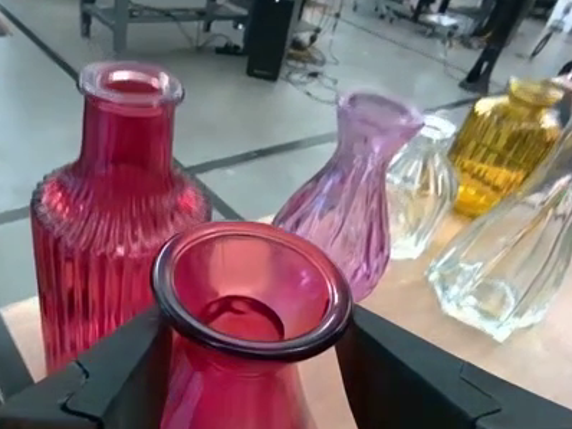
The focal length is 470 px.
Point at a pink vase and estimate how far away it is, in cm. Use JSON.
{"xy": [335, 210], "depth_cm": 20.6}
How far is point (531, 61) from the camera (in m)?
3.929
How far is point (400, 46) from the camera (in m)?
4.379
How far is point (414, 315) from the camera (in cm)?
25.9
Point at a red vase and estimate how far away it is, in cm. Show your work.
Position in the image: (111, 203)
Endpoints: (32, 221), (207, 204)
Span in the image = √((207 - 32)² + (221 - 204)²) = 176 px
True span ≈ 5.5 cm
Distance = focal length × true span / span in the image = 470 × 5.5 / 176 = 14.7 cm
